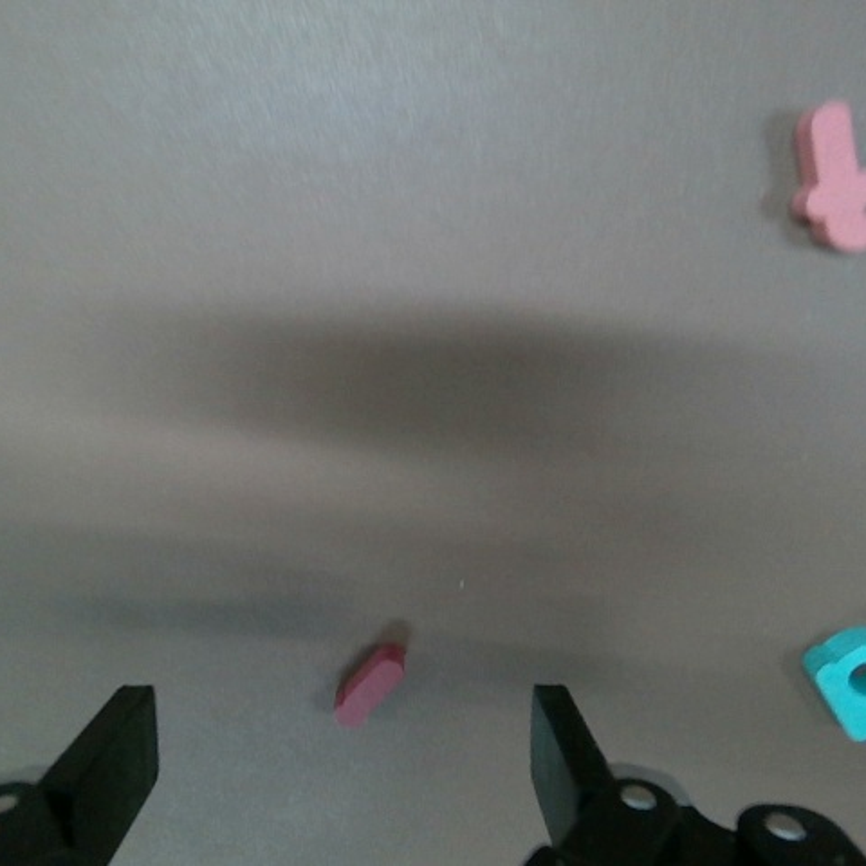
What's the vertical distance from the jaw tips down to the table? 1.5 inches
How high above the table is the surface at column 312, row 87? 0.0 inches
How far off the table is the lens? 6.9 inches
